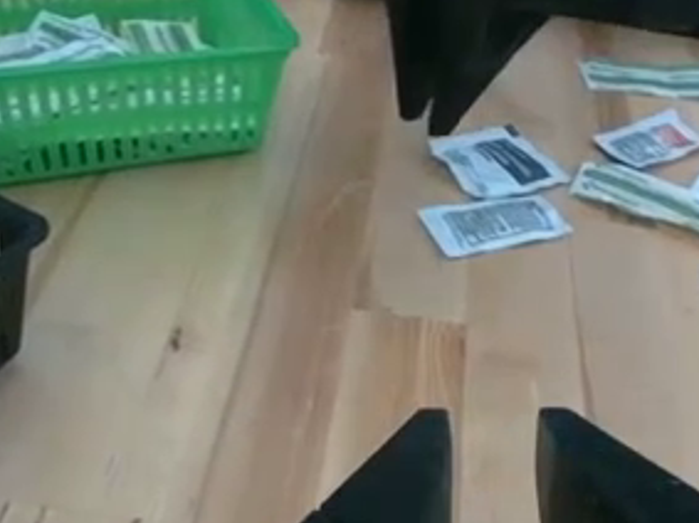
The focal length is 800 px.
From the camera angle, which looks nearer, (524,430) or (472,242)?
(524,430)

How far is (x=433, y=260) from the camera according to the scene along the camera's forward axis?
331 mm

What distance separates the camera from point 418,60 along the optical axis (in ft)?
1.071

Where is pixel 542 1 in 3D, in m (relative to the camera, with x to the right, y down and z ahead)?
(0.063, -0.085, 0.262)

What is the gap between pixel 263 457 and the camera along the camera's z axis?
0.831 ft

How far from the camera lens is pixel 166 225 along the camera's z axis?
33.4cm

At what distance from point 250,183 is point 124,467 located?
151mm

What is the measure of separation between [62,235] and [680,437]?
24.6cm

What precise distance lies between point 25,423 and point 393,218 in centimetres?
16.8

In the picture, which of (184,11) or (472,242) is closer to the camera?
(472,242)

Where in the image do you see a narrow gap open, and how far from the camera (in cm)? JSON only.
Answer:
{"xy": [492, 474], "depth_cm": 25.3}

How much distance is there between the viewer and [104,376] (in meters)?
0.274

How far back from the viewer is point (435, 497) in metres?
0.077

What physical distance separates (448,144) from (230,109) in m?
0.107

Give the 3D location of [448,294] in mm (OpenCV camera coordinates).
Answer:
(40, 13, 316)

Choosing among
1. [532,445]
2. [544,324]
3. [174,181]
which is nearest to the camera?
[532,445]

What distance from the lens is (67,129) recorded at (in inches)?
13.06

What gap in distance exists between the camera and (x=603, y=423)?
0.894 ft
